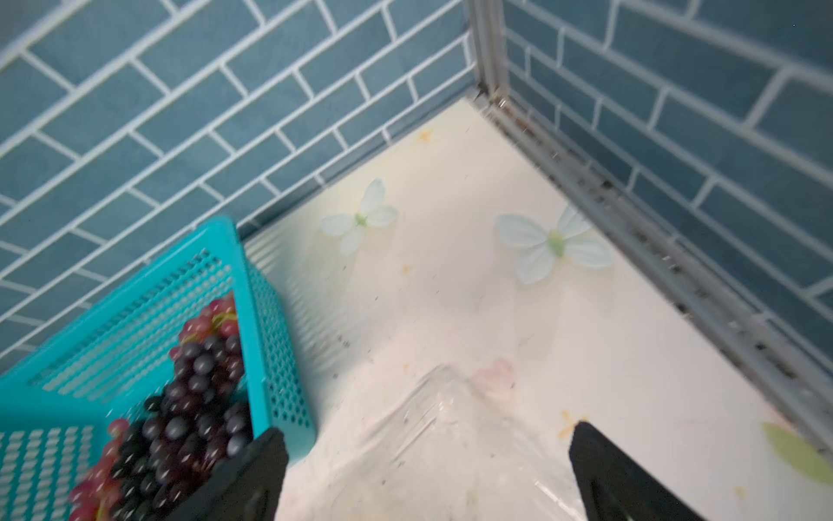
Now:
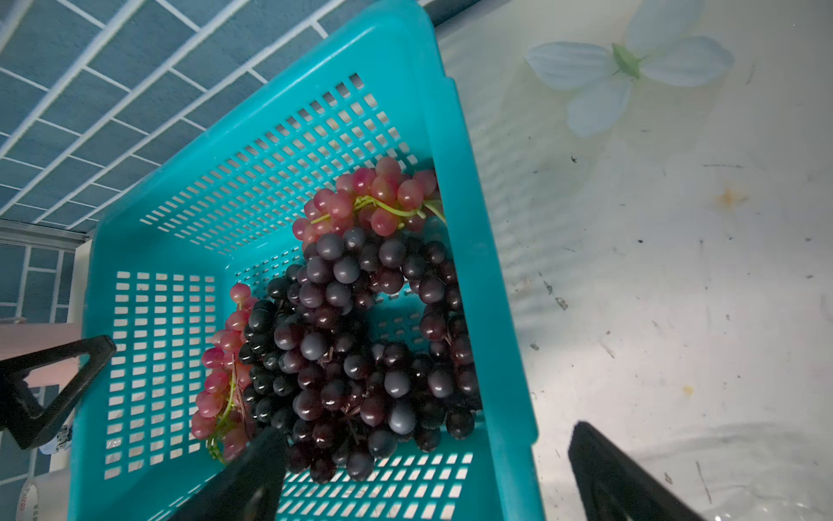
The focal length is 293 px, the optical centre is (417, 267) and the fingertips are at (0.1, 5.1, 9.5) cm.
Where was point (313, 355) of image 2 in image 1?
[176, 434]
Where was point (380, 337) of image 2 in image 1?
[231, 404]
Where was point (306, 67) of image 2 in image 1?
[174, 250]
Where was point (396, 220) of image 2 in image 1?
[236, 322]
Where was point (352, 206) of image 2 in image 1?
[210, 322]
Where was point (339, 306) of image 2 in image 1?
[200, 392]
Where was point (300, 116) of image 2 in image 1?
[172, 277]
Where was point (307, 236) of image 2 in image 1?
[178, 354]
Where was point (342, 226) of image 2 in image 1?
[202, 337]
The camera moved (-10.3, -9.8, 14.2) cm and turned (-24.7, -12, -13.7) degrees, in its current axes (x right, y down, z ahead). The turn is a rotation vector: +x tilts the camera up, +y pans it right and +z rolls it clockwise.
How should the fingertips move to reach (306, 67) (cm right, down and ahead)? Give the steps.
Same point in image 1: (174, 250)
Lens distortion: small
Corrected for the turn = (174, 250) rotated by (24.7, 12, 13.7) degrees = (260, 70)
Disparity in x = 260 - 306 = -46 px
Pixels from centre = 260 - 417 = -157 px
Depth = (focal length · move right - pixels from centre · move ahead) / disparity = (293 · (-10.3) - (-157) · 14.2) / (-46) = (-3017.9 - (-2229.4)) / (-46) = -788.5 / (-46) = 17.1 cm
Right of the camera ≈ -6.6 cm
Down from the camera ≈ -10.8 cm
From the fingertips = (right, down, depth) - fingertips = (-6.6, -10.8, 17.1) - (0.1, 5.1, 9.5) = (-6.7, -15.9, 7.6) cm
Between the fingers? no
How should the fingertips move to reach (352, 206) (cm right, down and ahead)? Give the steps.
Same point in image 1: (210, 322)
Lens distortion: small
Corrected for the turn = (210, 322) rotated by (24.7, 12, 13.7) degrees = (293, 154)
Disparity in x = 293 - 352 = -59 px
Pixels from centre = 293 - 417 = -124 px
Depth = (focal length · move right - pixels from centre · move ahead) / disparity = (293 · (-10.3) - (-124) · 14.2) / (-59) = (-3017.9 - (-1760.8)) / (-59) = -1257.1 / (-59) = 21.3 cm
Right of the camera ≈ -4.7 cm
Down from the camera ≈ -4.2 cm
From the fingertips = (right, down, depth) - fingertips = (-4.7, -4.2, 21.3) - (0.1, 5.1, 9.5) = (-4.8, -9.3, 11.8) cm
Between the fingers? no
